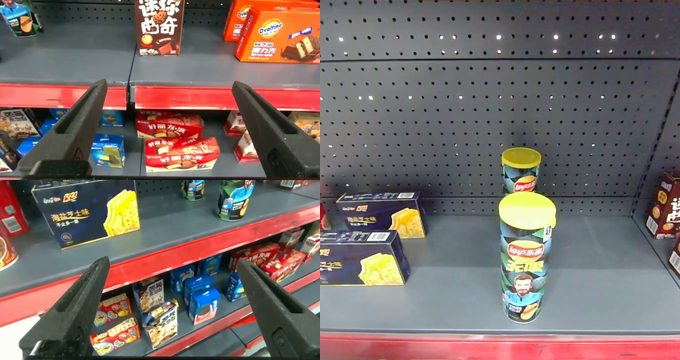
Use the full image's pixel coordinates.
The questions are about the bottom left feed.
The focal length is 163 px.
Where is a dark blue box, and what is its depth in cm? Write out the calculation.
Location: (88, 210)
Edges: (44, 218), (138, 199)
Size in pixels = √((138 - 44)² + (218 - 199)²) = 96 px
Real size ≈ 15.6 cm
Depth = focal length × real size / size in pixels = 163 × 15.6 / 96 = 26.5 cm
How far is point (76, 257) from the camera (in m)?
0.266
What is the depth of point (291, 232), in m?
0.818
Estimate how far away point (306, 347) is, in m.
0.064
